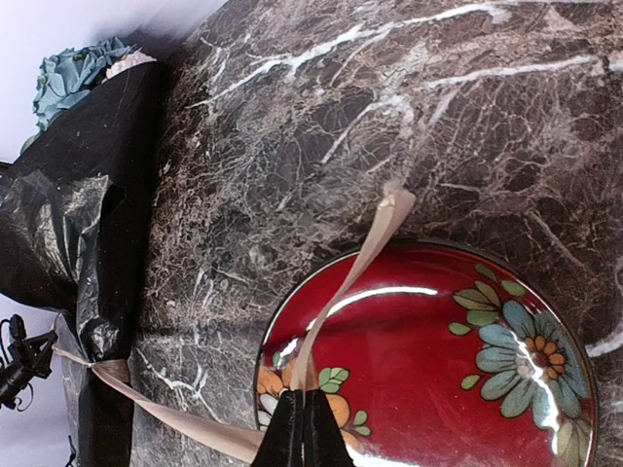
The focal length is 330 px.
| lens-to-red plate at pixel (467, 361) distance (inches) | 4 |
| line length the point at (452, 268) to the black paper at pixel (89, 224) (inches) | 12 |
| the black paper at pixel (89, 224) range from camera (inches) | 10 |
| estimated 3D distance, the point at (164, 399) to the point at (482, 383) (inches) | 11 |
| the point at (482, 383) distance to camera (inches) | 4 |
| z offset the point at (164, 399) from the point at (365, 364) (inches) | 5 |
| farther from lens, the point at (452, 268) or the point at (284, 112) | point at (284, 112) |
| farther from camera (the point at (394, 167) vs the point at (148, 18)) | point at (148, 18) |
